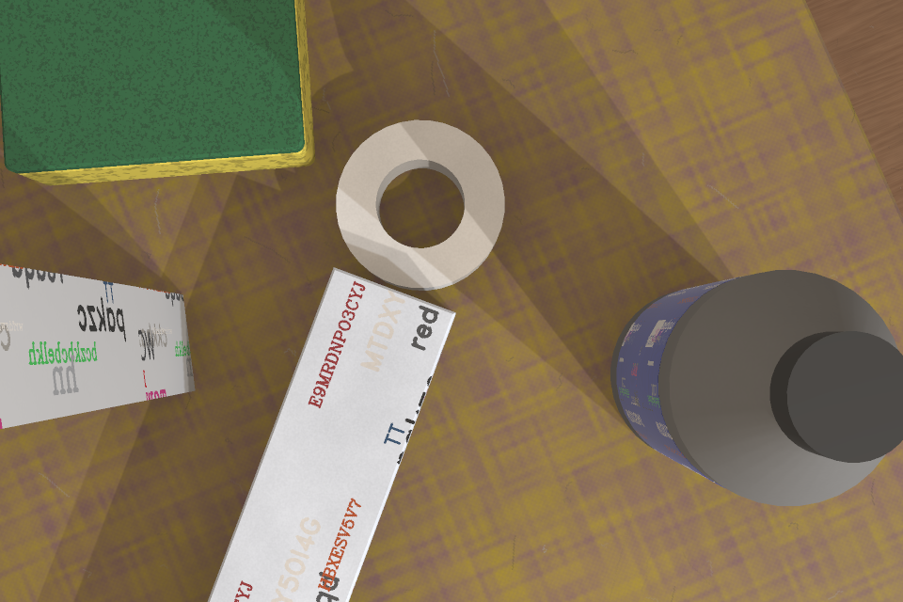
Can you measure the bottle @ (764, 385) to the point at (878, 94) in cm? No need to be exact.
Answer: It comes to 121 centimetres.
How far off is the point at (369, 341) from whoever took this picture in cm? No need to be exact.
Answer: Its depth is about 35 centimetres.
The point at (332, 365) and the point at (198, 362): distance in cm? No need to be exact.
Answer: They're about 7 centimetres apart.
